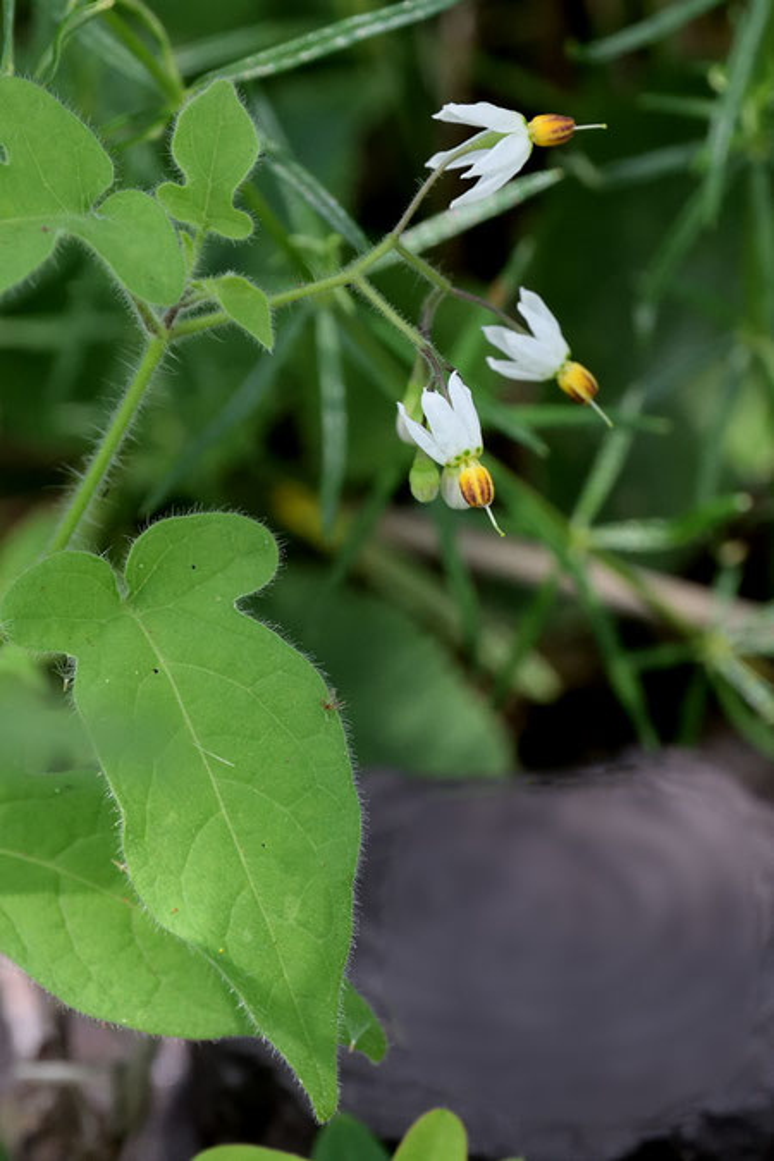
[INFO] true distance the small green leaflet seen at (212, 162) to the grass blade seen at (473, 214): 7 centimeters
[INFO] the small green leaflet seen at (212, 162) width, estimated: 1 centimeter
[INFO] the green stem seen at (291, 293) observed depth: 22 centimeters
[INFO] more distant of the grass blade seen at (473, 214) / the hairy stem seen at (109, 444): The grass blade
